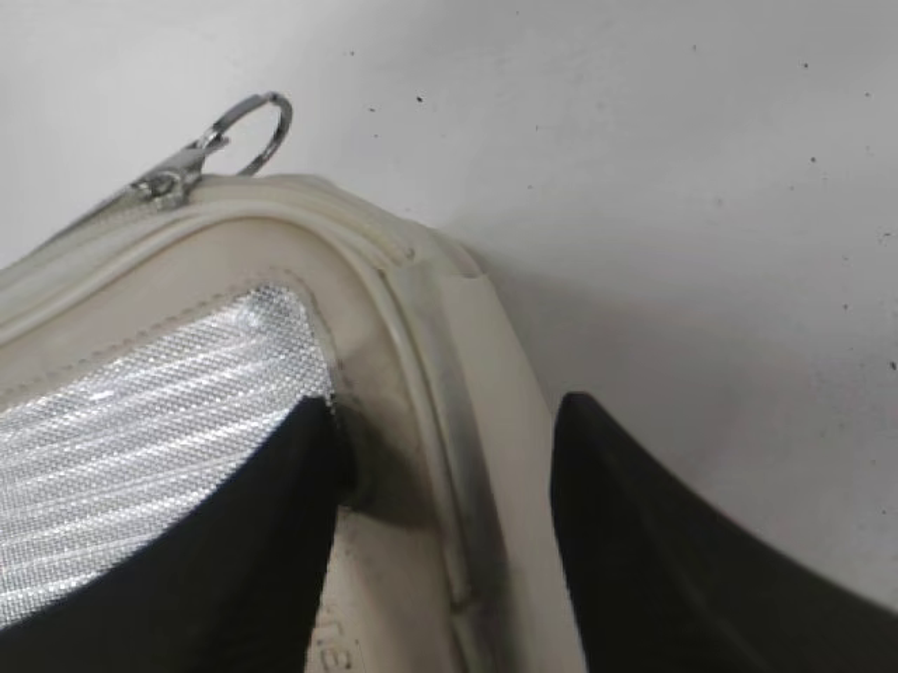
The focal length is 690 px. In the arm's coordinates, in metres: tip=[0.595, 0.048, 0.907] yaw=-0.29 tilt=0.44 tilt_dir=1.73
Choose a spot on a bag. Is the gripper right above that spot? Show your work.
Bag: at (216, 332)
Where the gripper would land: (445, 455)
Offset right in the image ~ -0.040 m
Offset up in the image ~ 0.022 m
Image right, in the arm's axes = (cos(yaw), sin(yaw)) = (cos(-0.29), sin(-0.29)) = (0.958, -0.286)
Image up, in the arm's axes = (-sin(yaw), cos(yaw)) = (0.286, 0.958)
Move = offset right * image right + offset up * image up = -0.040 * (0.958, -0.286) + 0.022 * (0.286, 0.958) = (-0.032, 0.033) m
Target = tip + move = (0.595, 0.048) + (-0.032, 0.033) = (0.563, 0.081) m
Length of the move = sqrt((-0.032)**2 + 0.033**2) = 0.046 m
Lined up (within 0.02 m)? 0.046 >= 0.02, so no
